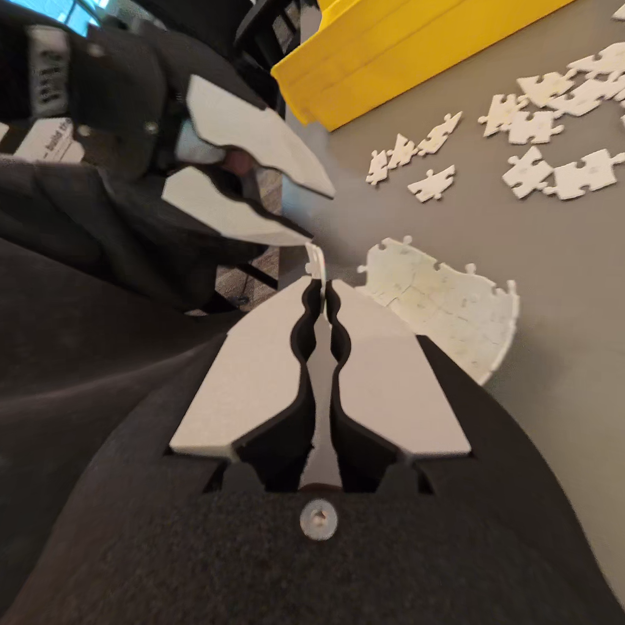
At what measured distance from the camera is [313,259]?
5.73 inches

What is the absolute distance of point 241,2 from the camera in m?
1.05

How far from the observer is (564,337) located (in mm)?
167

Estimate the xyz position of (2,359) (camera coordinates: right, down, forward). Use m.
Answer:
(-0.204, 0.031, 0.211)

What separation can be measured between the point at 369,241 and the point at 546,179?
139 mm

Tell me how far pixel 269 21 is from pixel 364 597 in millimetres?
1083

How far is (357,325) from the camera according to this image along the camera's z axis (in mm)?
98

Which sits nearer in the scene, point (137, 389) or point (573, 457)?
point (573, 457)

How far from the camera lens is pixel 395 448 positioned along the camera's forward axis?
6.4 cm

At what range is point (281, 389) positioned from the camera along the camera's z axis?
7.7cm

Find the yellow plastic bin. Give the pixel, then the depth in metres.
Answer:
(432, 22), 0.267 metres

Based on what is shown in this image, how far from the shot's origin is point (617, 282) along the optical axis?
0.16m

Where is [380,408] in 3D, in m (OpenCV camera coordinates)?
(0.016, 0.022, 0.072)

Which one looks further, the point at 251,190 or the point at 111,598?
the point at 251,190

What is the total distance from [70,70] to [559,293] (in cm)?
29.8

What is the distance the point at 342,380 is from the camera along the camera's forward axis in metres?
0.08

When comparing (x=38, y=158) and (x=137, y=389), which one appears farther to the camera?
(x=38, y=158)

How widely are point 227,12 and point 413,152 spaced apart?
1150 millimetres
